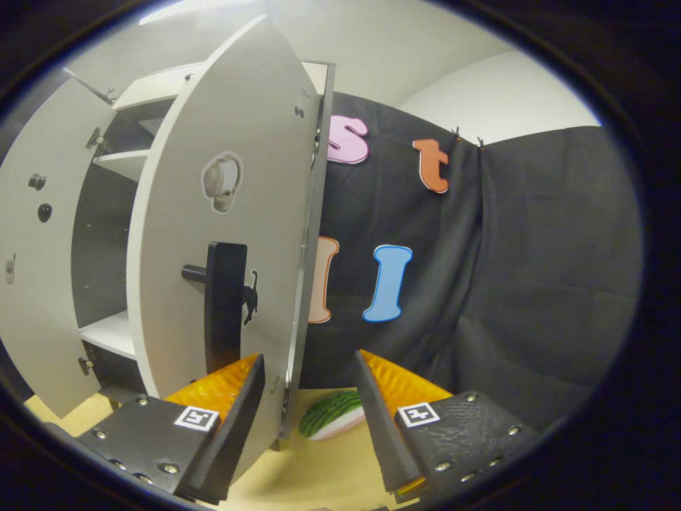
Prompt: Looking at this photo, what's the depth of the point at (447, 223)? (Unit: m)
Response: About 0.885m

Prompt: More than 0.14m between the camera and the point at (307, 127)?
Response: Yep

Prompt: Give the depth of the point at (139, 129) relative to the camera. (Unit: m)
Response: About 0.334m

